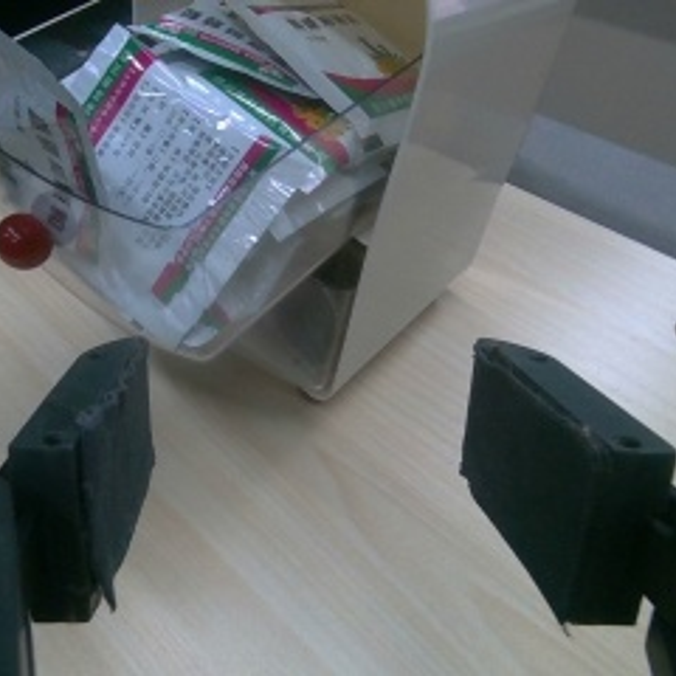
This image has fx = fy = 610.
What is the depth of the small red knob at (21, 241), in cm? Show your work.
True span ≈ 1.6 cm
Opposite edges: (1, 221), (41, 260)
Apparent span = √((41 - 1)² + (260 - 221)²) = 56 px
Depth = focal length × true span / apparent span = 610 × 1.6 / 56 = 17.4 cm
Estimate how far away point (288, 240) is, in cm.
19.6
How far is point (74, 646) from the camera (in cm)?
20.9
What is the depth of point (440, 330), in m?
0.354
